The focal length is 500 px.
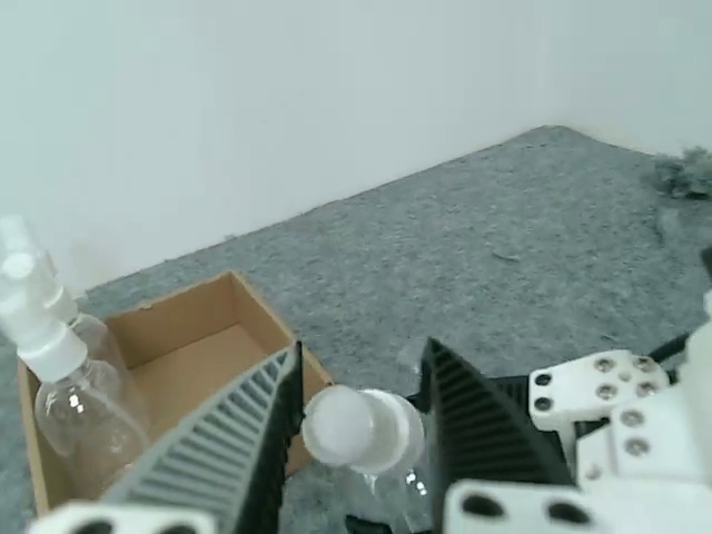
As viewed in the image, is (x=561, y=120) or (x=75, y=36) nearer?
(x=75, y=36)

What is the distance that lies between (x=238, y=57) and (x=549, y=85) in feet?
1.600

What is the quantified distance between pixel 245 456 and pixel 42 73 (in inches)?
19.16

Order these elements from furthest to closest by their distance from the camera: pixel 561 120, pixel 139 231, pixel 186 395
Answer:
pixel 561 120, pixel 139 231, pixel 186 395

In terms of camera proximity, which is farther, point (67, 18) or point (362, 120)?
point (362, 120)

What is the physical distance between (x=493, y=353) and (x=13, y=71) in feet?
1.577

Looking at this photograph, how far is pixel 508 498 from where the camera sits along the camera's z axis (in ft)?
0.254

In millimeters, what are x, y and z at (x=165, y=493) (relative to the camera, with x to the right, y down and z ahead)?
(-32, 38, 85)

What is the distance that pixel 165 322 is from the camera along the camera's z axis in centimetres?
43.0

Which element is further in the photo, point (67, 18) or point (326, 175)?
point (326, 175)

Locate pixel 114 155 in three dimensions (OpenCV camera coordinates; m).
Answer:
(-0.246, -0.118, 0.514)

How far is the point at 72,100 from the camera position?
470mm

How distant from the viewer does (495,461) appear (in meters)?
0.090

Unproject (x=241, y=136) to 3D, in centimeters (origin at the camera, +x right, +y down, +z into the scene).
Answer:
(-12.9, -15.2, 56.9)

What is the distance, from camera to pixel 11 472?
36.4 centimetres

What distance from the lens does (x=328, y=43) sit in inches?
22.36

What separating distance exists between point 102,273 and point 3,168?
14.5 centimetres

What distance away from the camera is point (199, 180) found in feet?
1.878

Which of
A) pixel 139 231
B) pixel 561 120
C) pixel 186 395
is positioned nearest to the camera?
pixel 186 395

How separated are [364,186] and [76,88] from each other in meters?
0.354

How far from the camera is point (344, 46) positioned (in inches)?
22.79

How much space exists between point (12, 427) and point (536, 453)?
1.466ft

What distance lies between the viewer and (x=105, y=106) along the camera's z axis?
0.486 metres
